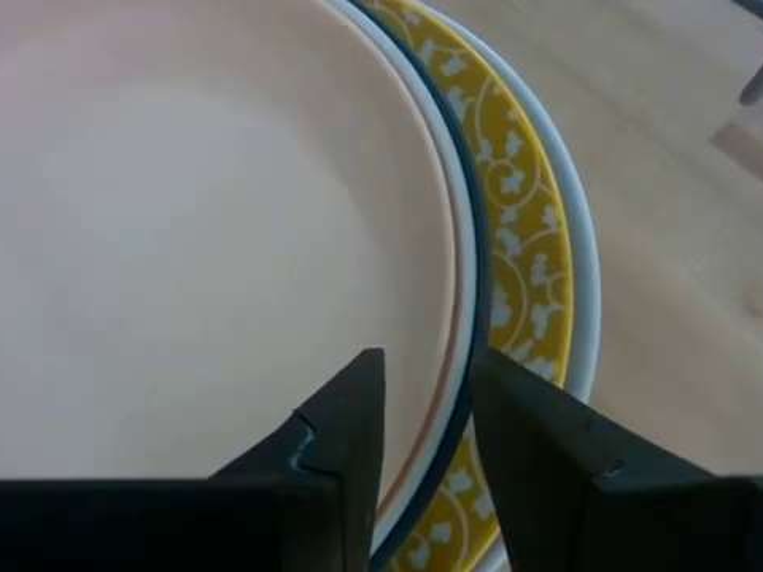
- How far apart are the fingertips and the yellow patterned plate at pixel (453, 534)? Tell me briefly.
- 4.1 cm from the fingertips.
